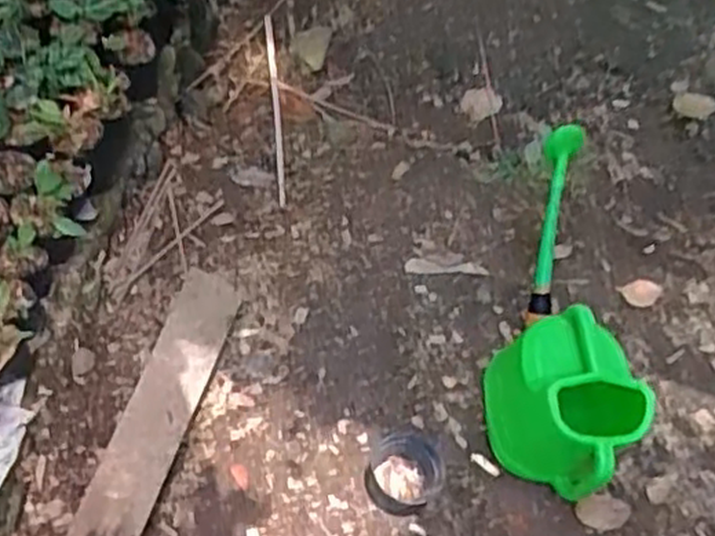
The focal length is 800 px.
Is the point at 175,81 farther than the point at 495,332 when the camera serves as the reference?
Yes

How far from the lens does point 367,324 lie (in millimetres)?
1529

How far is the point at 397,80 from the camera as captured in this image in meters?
1.960

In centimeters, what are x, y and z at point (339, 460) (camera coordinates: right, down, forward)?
(-4.0, 33.9, 139.9)

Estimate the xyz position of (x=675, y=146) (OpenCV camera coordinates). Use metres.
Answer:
(0.662, -0.252, 1.959)

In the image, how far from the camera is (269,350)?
149.9 cm

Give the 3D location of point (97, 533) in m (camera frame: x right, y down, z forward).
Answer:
(-0.429, 0.438, 1.231)

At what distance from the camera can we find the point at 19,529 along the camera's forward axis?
1.247 m

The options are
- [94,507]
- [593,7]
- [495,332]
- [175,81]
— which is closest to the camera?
[94,507]

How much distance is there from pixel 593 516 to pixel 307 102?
3.604ft

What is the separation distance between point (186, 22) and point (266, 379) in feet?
3.207

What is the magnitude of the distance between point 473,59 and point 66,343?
112.6 cm

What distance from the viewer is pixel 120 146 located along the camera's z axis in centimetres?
159.8

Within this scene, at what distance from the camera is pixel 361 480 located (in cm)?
137.9

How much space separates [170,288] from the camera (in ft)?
4.998

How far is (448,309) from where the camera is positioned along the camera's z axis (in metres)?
1.571

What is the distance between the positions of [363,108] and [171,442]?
0.967 metres

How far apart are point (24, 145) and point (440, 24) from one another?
0.996m

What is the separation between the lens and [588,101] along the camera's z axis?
1.986 meters

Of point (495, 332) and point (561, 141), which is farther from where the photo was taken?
point (495, 332)

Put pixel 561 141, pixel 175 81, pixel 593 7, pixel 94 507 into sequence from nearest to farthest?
pixel 94 507, pixel 561 141, pixel 175 81, pixel 593 7

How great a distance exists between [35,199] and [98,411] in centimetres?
41.0

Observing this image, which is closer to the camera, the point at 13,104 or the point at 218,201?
the point at 13,104
